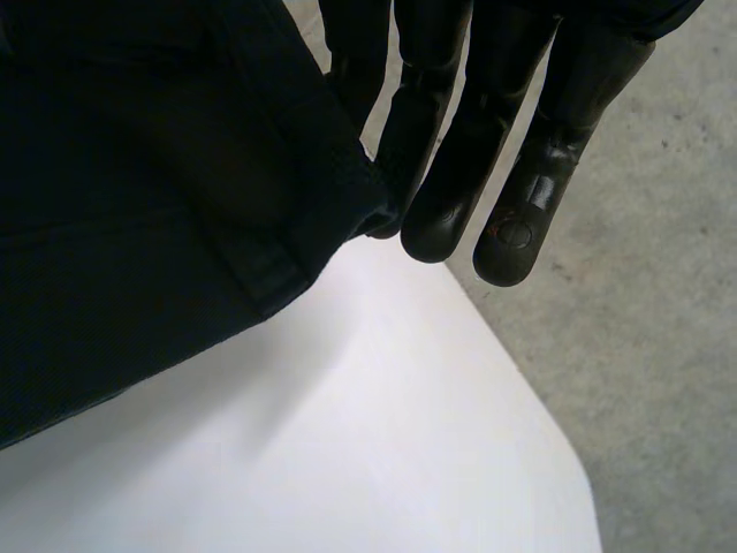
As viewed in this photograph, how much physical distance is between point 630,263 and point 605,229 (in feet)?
0.153

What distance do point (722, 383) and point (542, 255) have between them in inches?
9.48

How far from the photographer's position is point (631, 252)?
496mm

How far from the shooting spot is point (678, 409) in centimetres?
52.4

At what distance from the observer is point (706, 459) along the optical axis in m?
0.530

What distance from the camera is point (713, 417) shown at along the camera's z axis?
1.687 feet

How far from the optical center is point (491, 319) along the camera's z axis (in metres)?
0.565

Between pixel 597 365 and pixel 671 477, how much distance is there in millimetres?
170

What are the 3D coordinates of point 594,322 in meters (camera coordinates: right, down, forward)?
(0.270, 0.058, 0.529)

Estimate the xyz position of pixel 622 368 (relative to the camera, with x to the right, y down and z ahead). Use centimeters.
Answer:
(30.5, 11.3, 53.3)

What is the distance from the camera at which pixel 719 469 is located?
52.8 cm

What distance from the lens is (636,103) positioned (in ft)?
1.499

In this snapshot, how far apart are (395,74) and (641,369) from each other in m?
0.450

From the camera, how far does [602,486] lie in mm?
584

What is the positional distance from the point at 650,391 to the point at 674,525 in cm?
19.2

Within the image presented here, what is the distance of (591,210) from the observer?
498 mm

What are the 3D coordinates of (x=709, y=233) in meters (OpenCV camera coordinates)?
(0.358, -0.041, 0.465)
